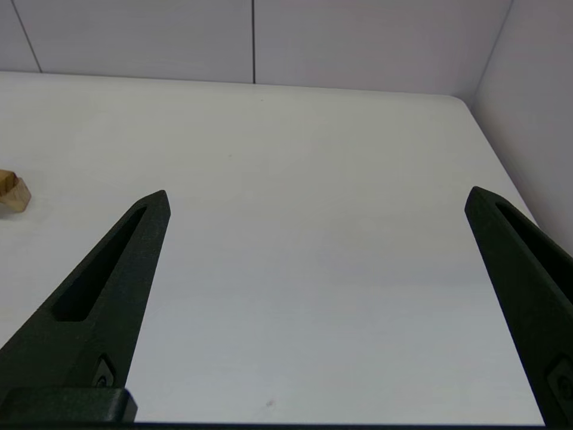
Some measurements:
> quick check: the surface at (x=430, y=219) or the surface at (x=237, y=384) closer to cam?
The surface at (x=237, y=384).
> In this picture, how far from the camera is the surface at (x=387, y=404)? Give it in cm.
About 27.4 cm.
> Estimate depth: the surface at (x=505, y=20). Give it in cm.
About 55.7 cm.
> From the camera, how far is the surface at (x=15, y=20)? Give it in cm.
About 58.9 cm.
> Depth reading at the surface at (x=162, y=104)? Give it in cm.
About 61.2 cm.
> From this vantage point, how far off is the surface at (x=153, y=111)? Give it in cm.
About 59.4 cm.
